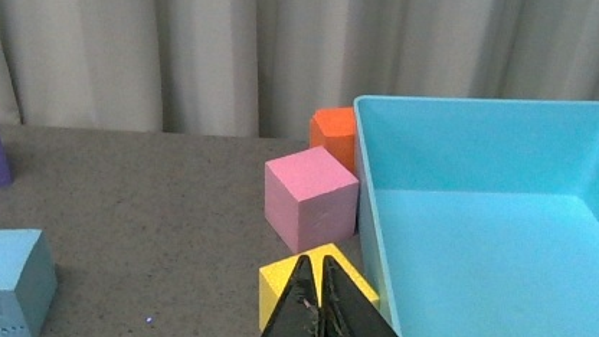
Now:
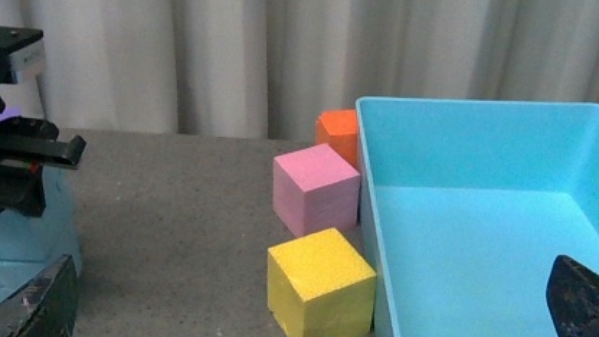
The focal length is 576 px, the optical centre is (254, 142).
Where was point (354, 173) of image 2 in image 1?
[352, 180]
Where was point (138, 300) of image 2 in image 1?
[119, 321]
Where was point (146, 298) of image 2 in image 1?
[127, 320]
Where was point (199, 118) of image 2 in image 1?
[185, 115]
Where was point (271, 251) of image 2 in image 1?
[262, 270]
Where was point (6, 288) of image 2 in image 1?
out of view
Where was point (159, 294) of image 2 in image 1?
[141, 314]
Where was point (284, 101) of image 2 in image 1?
[275, 97]
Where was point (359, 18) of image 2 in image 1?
[355, 8]
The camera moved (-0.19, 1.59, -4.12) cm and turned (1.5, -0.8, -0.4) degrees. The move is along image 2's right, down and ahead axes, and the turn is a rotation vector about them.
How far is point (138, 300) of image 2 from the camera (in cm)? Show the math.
Same point in image 1: (119, 321)
Lens distortion: small
Without the rotation = (119, 321) rotated by (-1.5, 0.8, 0.4) degrees = (125, 336)
Disparity in y = 336 - 300 = 36 px
Pixels from centre = 336 - 142 = 194 px
Depth = (focal length × move down - pixels from centre × move ahead) / disparity = (576 × 1.59 - 194 × (-4.12)) / 36 = (915.84 - (-799.28)) / 36 = 1715.12 / 36 = 47.6 cm
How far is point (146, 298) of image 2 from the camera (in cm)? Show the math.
Same point in image 1: (127, 320)
Lens distortion: small
Without the rotation = (127, 320) rotated by (-1.5, 0.8, 0.4) degrees = (133, 335)
Disparity in y = 335 - 298 = 37 px
Pixels from centre = 335 - 142 = 193 px
Depth = (focal length × move down - pixels from centre × move ahead) / disparity = (576 × 1.59 - 193 × (-4.12)) / 37 = (915.84 - (-795.16)) / 37 = 1711 / 37 = 46.2 cm
